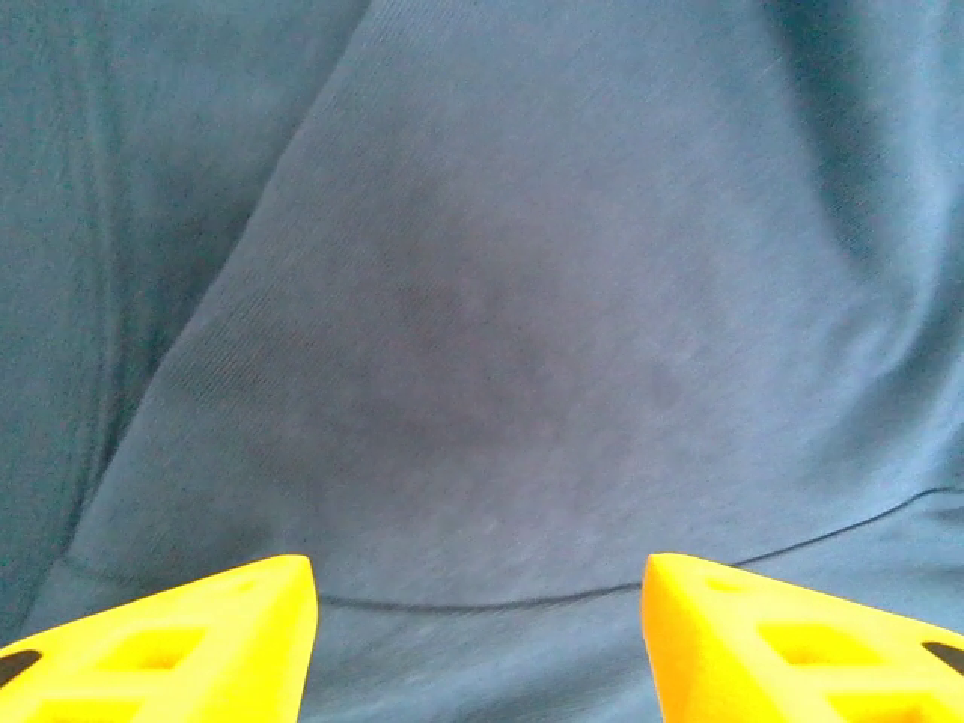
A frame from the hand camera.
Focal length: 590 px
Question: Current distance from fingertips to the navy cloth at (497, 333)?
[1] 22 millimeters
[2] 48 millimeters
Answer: 2

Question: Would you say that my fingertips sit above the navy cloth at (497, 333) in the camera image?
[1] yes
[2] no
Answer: 2

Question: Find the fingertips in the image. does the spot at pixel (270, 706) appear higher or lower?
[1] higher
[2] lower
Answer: 2

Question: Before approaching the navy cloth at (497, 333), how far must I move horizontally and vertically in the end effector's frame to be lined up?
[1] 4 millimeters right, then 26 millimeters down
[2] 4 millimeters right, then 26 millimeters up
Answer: 2

